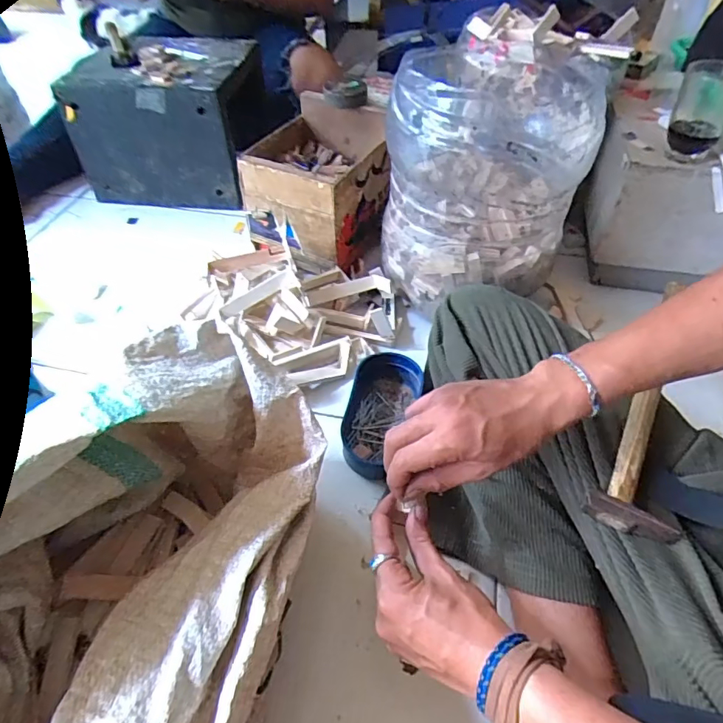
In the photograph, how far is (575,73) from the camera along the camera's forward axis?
2.052 feet

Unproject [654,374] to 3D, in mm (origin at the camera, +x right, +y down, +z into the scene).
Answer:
(219, 10, 371)

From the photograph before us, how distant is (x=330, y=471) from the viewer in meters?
0.559

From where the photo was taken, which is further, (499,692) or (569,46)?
(569,46)

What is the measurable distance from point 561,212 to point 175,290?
65.0 centimetres

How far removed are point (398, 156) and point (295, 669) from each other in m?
0.536

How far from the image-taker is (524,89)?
2.126 feet

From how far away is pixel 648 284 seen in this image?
0.741m

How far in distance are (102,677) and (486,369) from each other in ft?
1.304

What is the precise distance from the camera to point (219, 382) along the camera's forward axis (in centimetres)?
40.7

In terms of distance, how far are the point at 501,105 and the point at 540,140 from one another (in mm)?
71

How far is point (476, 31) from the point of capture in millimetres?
696

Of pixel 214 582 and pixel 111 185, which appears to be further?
pixel 111 185

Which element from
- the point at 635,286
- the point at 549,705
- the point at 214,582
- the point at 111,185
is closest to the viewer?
the point at 549,705

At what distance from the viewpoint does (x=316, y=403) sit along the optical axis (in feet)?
2.013

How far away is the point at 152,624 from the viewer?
1.096ft

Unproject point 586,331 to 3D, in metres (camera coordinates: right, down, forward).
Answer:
(0.311, -0.041, 0.684)

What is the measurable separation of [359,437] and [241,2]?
850mm

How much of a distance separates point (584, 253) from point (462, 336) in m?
0.425

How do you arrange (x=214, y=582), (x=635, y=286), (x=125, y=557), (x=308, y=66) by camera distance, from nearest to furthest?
(x=214, y=582), (x=125, y=557), (x=635, y=286), (x=308, y=66)

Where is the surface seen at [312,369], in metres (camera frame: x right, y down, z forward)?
(-0.062, 0.010, 0.628)

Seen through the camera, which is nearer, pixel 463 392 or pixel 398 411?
pixel 463 392

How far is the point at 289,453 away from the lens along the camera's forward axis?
1.462ft
